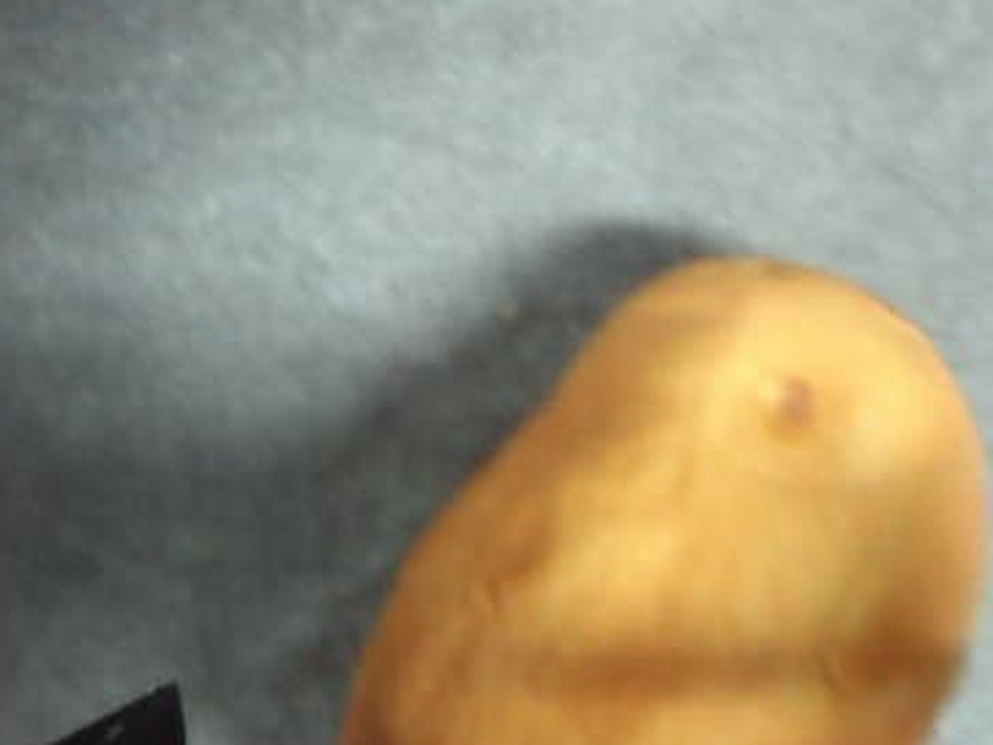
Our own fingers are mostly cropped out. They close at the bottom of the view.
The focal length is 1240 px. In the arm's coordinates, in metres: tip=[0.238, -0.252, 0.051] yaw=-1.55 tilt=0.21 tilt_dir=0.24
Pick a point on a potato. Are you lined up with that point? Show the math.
Potato: pixel (667, 639)
Spot straight below the gripper: (603, 724)
Offset right in the picture ≈ 0.007 m
Offset up in the picture ≈ 0.012 m
Picture right, in the arm's axes = (cos(yaw), sin(yaw)) = (cos(-1.55), sin(-1.55)) = (0.021, -1.000)
Picture up, in the arm's axes = (-sin(yaw), cos(yaw)) = (1.000, 0.021)
Move = offset right × picture right + offset up × picture up = 0.007 × (0.021, -1.000) + 0.012 × (1.000, 0.021) = (0.012, -0.007) m
Goal = tip + move = (0.238, -0.252) + (0.012, -0.007) = (0.250, -0.259) m
Length of the move = √(0.012² + (-0.007)²) = 0.014 m
Lined up (within 0.02 m)? 0.014 < 0.02, so yes
